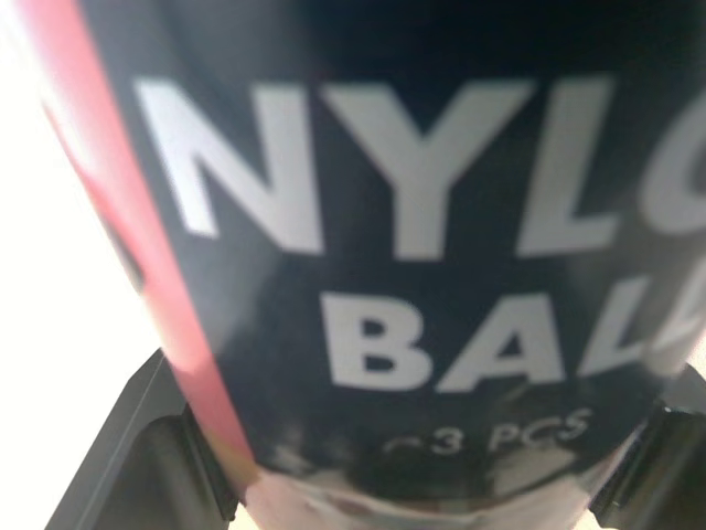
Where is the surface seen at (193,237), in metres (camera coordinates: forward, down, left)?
(0.050, -0.003, 0.019)

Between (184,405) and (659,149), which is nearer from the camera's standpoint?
(659,149)

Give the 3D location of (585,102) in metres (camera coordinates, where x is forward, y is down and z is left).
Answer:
(0.038, -0.014, -0.021)

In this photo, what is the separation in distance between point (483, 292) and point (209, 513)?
5.6 centimetres

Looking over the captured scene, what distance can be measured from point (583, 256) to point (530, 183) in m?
0.01

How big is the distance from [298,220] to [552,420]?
4.6cm

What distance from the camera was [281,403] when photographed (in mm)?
61

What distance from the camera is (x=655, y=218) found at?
0.05m

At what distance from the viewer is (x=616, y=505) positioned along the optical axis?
0.216 ft

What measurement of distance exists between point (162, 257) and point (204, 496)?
39 millimetres

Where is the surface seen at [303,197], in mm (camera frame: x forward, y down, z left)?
(44, -7, 5)

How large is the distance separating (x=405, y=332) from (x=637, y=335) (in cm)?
3.1

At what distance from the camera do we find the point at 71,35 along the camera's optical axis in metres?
0.04

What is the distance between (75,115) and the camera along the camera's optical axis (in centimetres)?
4.8

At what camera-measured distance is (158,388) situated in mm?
64

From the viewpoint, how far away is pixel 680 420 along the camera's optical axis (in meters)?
0.06

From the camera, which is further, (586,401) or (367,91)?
(586,401)

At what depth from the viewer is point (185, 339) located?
0.06m

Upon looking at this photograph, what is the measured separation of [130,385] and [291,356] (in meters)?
0.03

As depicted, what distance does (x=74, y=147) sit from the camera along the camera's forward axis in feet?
0.17
